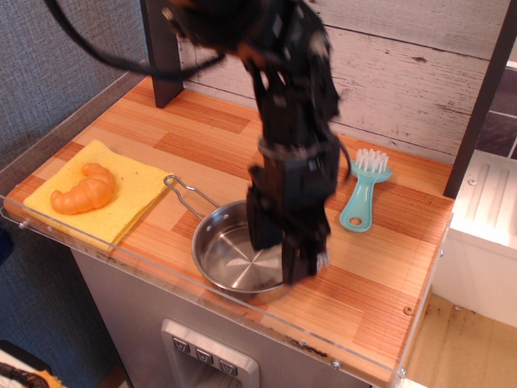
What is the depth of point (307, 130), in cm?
31.8
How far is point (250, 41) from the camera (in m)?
0.234
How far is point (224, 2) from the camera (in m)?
0.201
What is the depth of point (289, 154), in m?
0.314
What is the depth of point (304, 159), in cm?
32.7
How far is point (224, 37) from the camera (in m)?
0.217
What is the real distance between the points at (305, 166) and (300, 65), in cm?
8.1
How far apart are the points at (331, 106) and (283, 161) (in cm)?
4.8
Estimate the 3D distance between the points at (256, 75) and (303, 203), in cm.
9.6
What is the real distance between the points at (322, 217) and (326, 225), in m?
0.009
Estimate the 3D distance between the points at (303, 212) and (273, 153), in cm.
4.9
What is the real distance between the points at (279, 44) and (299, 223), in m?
0.124
